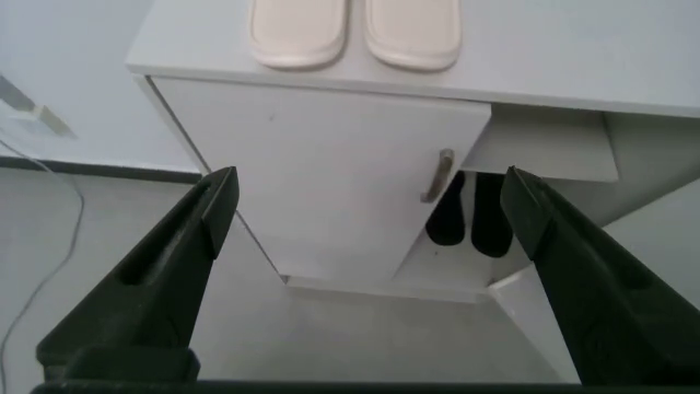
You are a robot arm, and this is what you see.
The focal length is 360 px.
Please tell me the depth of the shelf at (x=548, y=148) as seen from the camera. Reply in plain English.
Relative to the camera, the shelf at (x=548, y=148) sits at a depth of 50.6 cm.
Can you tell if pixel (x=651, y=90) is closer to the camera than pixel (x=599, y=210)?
yes
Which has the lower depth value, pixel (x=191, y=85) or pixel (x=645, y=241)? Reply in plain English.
Of pixel (x=191, y=85) and pixel (x=645, y=241), the lower depth value goes to pixel (x=191, y=85).
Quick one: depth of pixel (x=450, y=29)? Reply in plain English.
Pixel (x=450, y=29) lies at roughly 29.9 cm from the camera.
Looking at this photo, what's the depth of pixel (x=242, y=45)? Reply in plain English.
The distance between the lens and pixel (x=242, y=45) is 31.2 cm.
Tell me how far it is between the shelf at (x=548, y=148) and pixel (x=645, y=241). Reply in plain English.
The 3D distance between the shelf at (x=548, y=148) and pixel (x=645, y=241) comes to 17.6 cm.
